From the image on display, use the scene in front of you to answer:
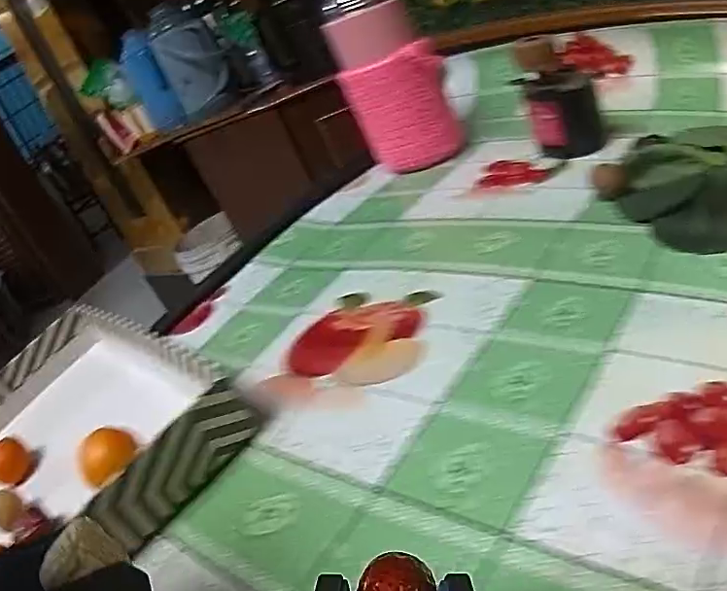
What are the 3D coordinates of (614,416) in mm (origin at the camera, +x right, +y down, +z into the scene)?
(94, 42, 206)

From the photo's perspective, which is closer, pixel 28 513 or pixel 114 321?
pixel 28 513

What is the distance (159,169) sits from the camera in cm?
207.7

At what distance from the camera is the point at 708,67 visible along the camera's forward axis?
0.433 meters

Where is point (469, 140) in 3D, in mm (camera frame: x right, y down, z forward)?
(94, -145, 532)

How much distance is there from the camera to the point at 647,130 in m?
0.424

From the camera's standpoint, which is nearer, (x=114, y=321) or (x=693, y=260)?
(x=693, y=260)

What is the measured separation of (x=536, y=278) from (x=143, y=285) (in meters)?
3.097

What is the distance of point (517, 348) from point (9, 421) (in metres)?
0.361

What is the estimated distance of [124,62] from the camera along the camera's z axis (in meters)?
1.666

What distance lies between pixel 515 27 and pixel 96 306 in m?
2.813

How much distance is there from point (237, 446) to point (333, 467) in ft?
0.189

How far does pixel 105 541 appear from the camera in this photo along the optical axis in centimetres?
15.8

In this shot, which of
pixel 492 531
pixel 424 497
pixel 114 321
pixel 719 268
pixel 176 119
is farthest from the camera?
pixel 176 119

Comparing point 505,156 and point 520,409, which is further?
point 505,156

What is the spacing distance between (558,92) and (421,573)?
0.375 metres

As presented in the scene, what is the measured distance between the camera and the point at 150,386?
1.144ft

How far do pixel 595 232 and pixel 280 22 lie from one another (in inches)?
52.16

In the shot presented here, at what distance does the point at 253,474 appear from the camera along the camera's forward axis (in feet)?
0.849

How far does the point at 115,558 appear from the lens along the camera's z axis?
156 mm

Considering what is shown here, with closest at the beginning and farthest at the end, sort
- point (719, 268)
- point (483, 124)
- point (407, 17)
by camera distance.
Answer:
point (719, 268)
point (407, 17)
point (483, 124)

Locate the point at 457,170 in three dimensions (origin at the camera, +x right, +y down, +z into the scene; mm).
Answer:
(74, -103, 474)

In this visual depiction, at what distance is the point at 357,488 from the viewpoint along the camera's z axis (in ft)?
0.746
